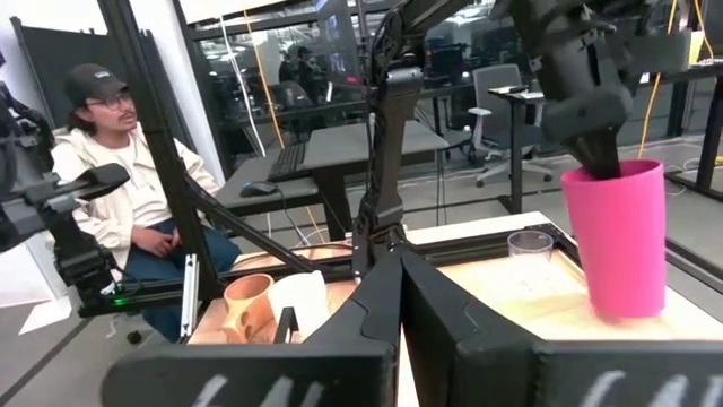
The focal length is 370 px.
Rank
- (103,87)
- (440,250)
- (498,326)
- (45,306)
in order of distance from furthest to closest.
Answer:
1. (45,306)
2. (103,87)
3. (440,250)
4. (498,326)

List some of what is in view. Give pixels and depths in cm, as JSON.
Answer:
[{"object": "seated person", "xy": [142, 201], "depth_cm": 149.0}]

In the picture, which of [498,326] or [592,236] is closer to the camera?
[498,326]

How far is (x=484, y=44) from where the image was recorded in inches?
144.59

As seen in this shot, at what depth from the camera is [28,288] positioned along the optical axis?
9.416ft

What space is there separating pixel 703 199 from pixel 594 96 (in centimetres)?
329.9

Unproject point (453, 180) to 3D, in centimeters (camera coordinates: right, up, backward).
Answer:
(89.3, 25.7, -386.8)

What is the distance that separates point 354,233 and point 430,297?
68.8 centimetres

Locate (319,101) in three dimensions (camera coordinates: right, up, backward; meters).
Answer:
(-0.514, 1.071, -3.792)

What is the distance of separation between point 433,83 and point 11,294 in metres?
4.107

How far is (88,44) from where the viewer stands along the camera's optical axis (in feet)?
10.059

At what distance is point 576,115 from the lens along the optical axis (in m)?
0.321

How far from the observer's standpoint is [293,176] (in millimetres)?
1307

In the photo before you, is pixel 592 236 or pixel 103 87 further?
pixel 103 87

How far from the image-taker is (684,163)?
335.9 centimetres

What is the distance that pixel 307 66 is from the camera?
367.0 centimetres

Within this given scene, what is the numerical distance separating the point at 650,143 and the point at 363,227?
14.906 ft

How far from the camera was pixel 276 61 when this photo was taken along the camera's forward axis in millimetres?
3630
